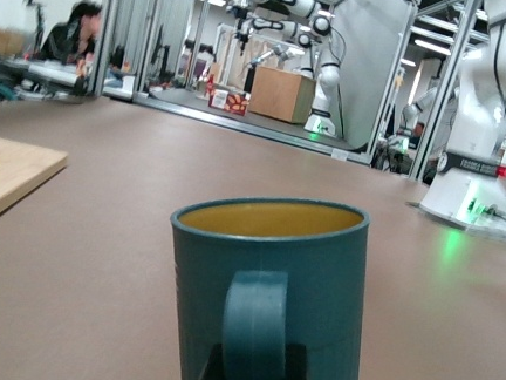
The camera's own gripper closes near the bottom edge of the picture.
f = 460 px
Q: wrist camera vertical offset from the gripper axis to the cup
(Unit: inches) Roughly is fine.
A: up 2
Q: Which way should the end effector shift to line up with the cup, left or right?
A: right
